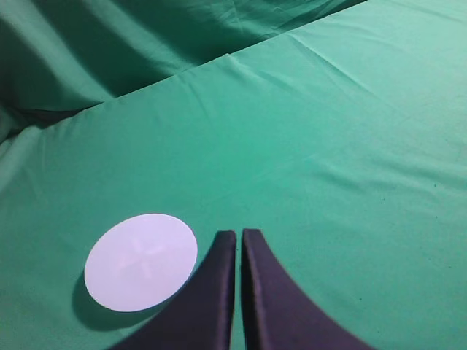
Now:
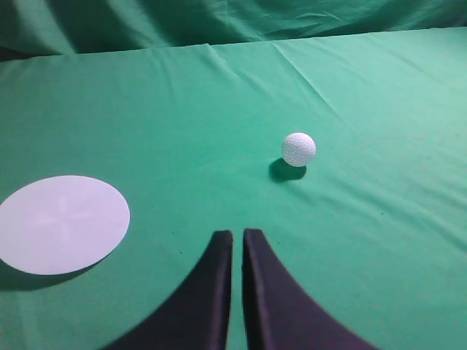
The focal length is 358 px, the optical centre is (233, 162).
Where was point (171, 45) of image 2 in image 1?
[194, 65]
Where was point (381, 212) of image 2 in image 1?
[435, 184]
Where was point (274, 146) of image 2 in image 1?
[313, 141]
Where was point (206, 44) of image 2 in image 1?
[226, 55]
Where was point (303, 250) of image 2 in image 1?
[363, 240]
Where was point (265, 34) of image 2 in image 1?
[280, 27]
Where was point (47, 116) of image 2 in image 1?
[105, 164]
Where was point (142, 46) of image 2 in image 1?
[169, 74]
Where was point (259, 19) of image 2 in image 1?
[270, 14]
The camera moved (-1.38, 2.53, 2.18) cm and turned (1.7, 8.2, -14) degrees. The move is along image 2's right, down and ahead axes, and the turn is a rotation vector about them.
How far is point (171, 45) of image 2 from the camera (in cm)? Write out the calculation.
In image 1: (194, 65)
Lens distortion: small
Without the rotation = (194, 65) rotated by (-1.7, -8.2, 14) degrees = (166, 61)
Disparity in y = 61 - 45 = 16 px
Pixels from centre = 61 - 162 = -101 px
Depth = (focal length * move down - pixels from centre * move ahead) / disparity = (358 * 2.53 - (-101) * 2.18) / 16 = (905.74 - (-220.18)) / 16 = 1125.92 / 16 = 70.4 cm
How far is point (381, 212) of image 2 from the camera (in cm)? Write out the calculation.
In image 1: (435, 184)
Lens distortion: small
Without the rotation = (435, 184) rotated by (-1.7, -8.2, 14) degrees = (362, 232)
Disparity in y = 232 - 212 = 20 px
Pixels from centre = 232 - 162 = 70 px
Depth = (focal length * move down - pixels from centre * move ahead) / disparity = (358 * 2.53 - 70 * 2.18) / 20 = (905.74 - 152.6) / 20 = 753.14 / 20 = 37.7 cm
